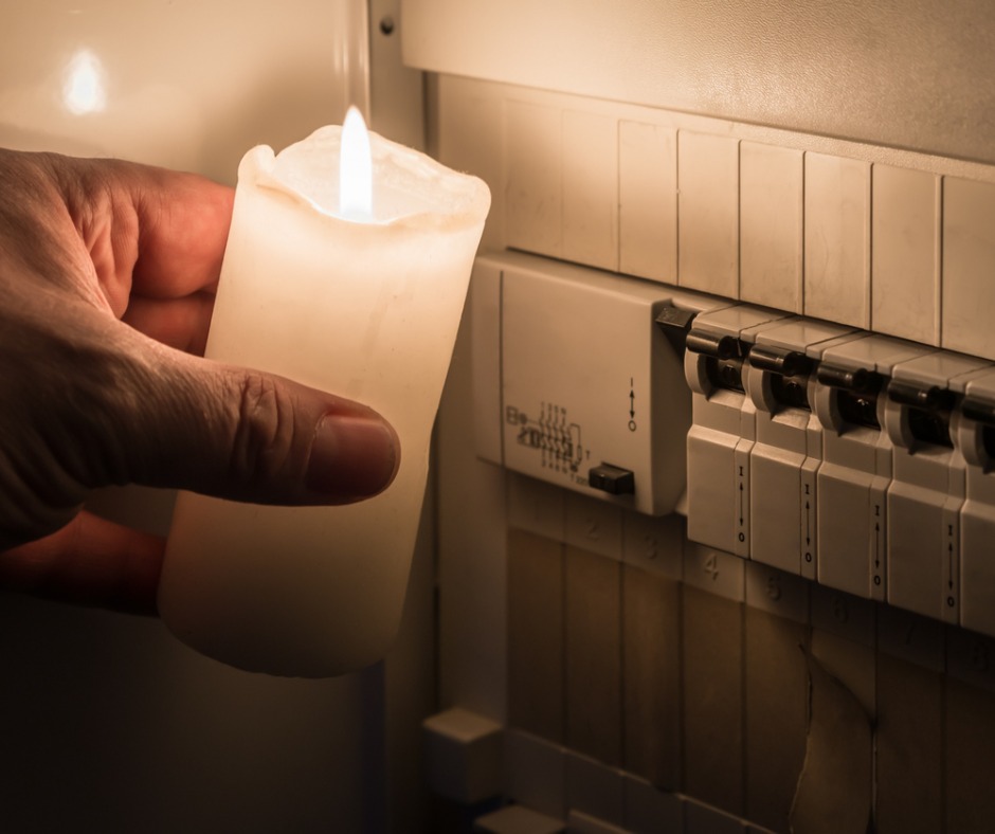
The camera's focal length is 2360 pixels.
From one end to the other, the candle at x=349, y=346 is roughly 11.8 cm.
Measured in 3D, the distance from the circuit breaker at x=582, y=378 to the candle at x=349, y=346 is 9.7 cm.
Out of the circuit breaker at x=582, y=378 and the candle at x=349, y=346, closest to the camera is the candle.
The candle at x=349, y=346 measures 5.0 cm across.
